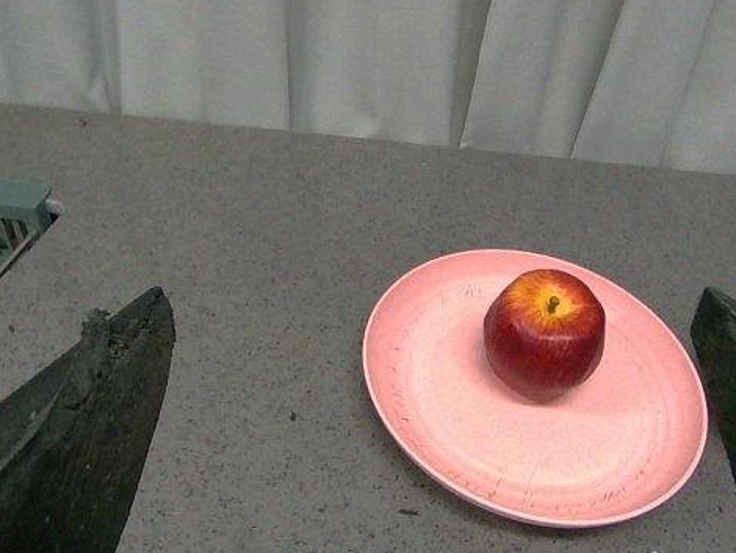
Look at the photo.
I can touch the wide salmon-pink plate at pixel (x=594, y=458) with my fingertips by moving 13.2cm right, 27.3cm down and 17.7cm forward.
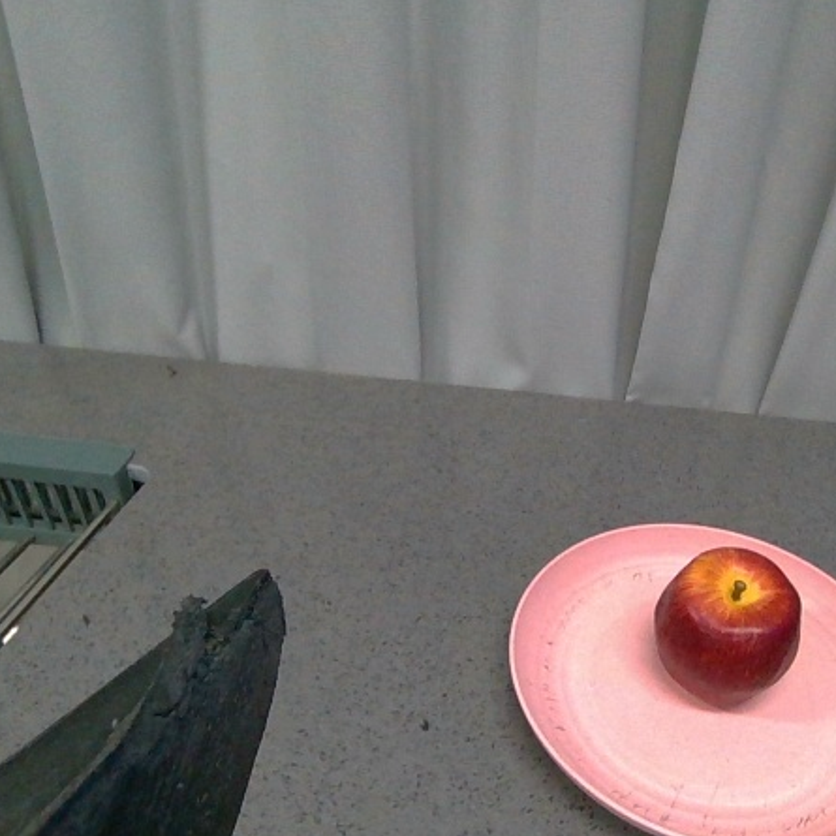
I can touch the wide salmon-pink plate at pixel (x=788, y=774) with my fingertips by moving 13.1cm right, 27.1cm down and 17.6cm forward.
